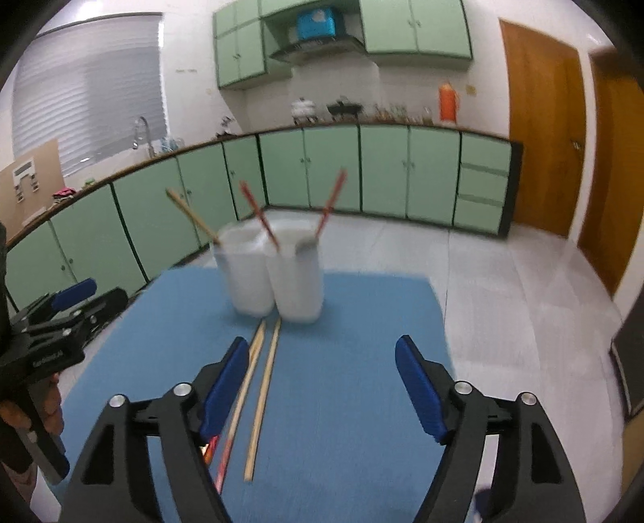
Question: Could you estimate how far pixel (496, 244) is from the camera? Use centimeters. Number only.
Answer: 148.4

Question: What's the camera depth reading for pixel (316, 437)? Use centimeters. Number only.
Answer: 21.1

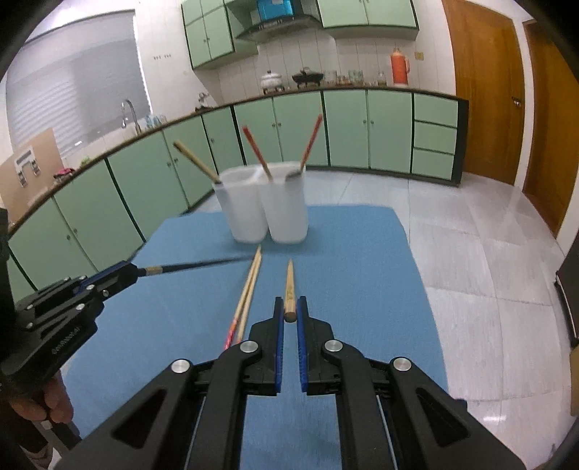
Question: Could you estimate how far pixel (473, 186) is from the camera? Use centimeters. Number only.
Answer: 145.8

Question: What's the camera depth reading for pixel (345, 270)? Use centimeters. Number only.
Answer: 31.9

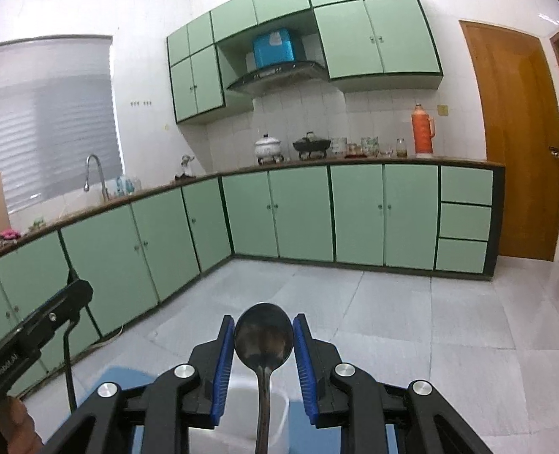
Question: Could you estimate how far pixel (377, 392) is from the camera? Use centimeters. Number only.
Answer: 6.3

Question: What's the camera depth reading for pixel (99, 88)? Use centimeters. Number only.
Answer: 154.2

